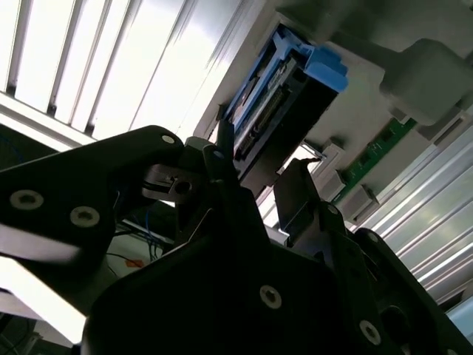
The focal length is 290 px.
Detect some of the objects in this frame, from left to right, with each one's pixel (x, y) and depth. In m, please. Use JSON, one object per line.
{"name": "ribbed metal panel", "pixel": [97, 69], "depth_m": 0.268}
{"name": "orange tag", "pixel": [137, 263], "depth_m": 1.391}
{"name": "blue and black device", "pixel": [293, 81], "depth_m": 0.117}
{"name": "grey plastic part", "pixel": [333, 185], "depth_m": 0.296}
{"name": "grey plastic part", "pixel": [358, 199], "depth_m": 0.305}
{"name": "green circuit board", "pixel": [395, 131], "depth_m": 0.261}
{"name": "ribbed metal panel", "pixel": [426, 219], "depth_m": 0.340}

